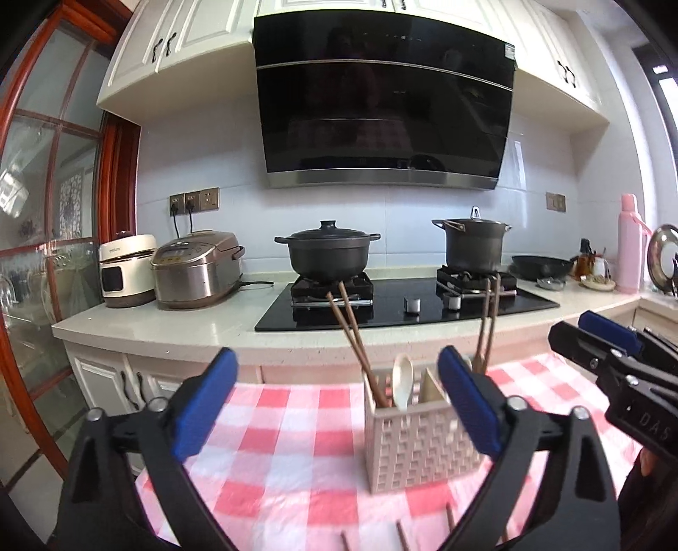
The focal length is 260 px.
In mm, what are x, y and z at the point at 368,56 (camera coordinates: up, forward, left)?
(692, 591, -96)

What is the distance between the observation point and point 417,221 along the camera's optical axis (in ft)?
3.325

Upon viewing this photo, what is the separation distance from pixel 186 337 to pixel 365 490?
0.457m

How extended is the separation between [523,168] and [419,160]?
640mm

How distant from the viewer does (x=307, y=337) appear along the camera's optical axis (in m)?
0.494

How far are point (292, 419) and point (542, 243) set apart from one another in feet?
4.472

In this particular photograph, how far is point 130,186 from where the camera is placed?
908 mm

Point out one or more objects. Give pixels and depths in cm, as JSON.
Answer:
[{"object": "lidded black pot", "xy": [326, 254], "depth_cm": 65.7}, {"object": "pale lattice utensil holder", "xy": [418, 445], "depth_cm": 21.3}, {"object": "white spoon", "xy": [401, 382], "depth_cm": 26.4}, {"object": "grey stockpot", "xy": [475, 246], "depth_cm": 67.9}, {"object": "black hob", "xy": [407, 314], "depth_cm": 58.5}, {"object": "wok", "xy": [543, 265], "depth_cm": 80.9}]

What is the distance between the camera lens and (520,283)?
32.49 inches

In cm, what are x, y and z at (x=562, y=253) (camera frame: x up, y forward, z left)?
(14.0, 104.4, -123.3)

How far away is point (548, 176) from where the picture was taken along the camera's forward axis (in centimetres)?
96.9

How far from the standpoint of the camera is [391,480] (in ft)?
0.729

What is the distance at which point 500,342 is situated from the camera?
461 mm

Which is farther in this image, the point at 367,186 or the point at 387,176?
the point at 367,186

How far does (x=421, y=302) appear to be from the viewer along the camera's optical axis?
66.8 centimetres

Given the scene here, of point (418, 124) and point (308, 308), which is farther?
point (418, 124)

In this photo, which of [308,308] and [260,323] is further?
[308,308]

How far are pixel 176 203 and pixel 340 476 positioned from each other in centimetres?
115.8
